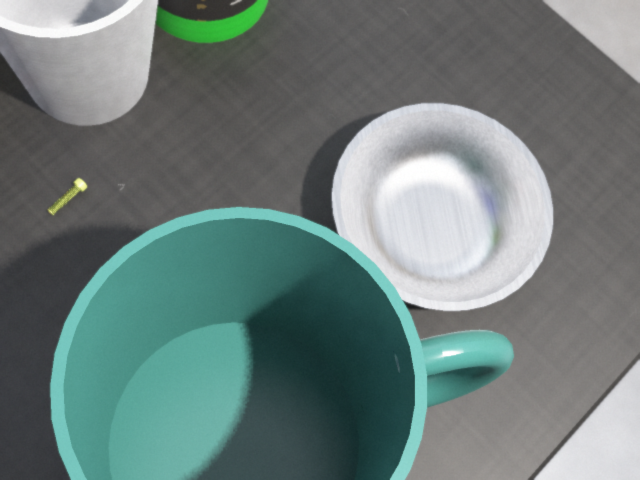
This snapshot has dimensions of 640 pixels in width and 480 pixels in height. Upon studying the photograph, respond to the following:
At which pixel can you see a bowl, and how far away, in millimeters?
(444, 205), 357 millimeters

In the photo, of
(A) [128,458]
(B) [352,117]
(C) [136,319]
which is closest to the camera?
(C) [136,319]

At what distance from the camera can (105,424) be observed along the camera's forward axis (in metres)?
0.30

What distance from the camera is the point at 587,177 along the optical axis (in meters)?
0.37

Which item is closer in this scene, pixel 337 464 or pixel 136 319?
pixel 136 319

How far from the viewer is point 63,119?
35.5cm

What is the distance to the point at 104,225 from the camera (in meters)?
0.34

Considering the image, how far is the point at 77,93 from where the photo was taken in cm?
32.7

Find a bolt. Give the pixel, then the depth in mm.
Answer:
[68,196], 344 mm

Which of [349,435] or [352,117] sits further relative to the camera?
[352,117]

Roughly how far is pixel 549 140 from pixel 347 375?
0.13 metres

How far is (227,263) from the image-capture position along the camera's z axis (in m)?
0.27

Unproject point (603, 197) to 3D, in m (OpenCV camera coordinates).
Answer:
(0.111, -0.017, 0.370)

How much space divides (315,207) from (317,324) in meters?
0.06

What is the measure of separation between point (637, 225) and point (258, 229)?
0.601ft

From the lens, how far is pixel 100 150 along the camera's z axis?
1.166ft

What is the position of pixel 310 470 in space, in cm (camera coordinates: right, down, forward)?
(-0.3, 7.7, 31.8)

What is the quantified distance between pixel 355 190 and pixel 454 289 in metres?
0.05

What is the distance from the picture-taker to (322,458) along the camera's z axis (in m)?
0.32
